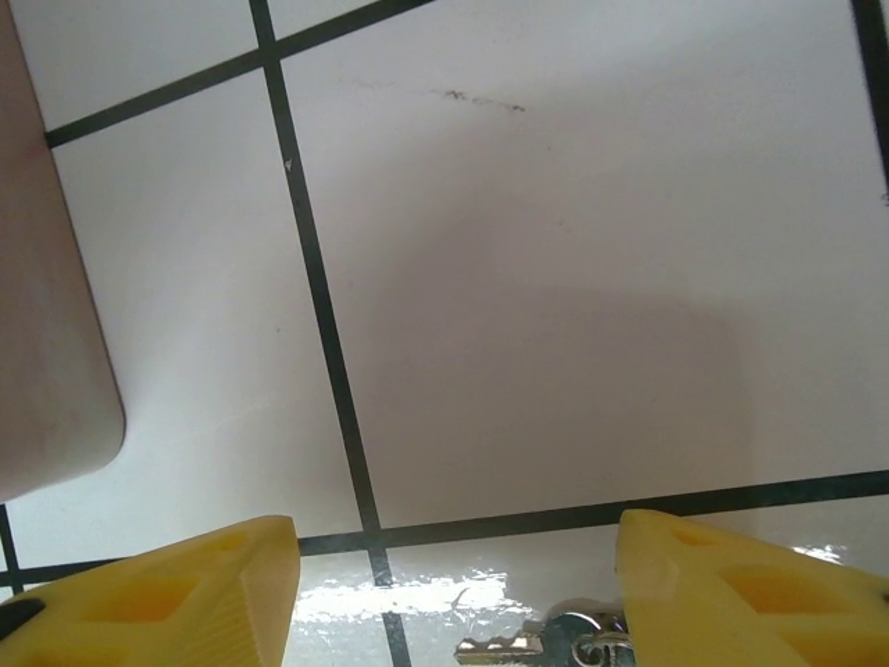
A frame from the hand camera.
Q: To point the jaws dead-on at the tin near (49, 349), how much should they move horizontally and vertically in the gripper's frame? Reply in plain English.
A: The alignment correction needed for the tin near (49, 349) in the end effector's frame is 0.084 m to the left and 0.020 m up.
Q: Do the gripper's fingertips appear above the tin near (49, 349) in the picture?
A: No.
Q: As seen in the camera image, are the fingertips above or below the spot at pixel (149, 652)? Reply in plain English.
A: The fingertips appear above the spot at pixel (149, 652) in the camera image.
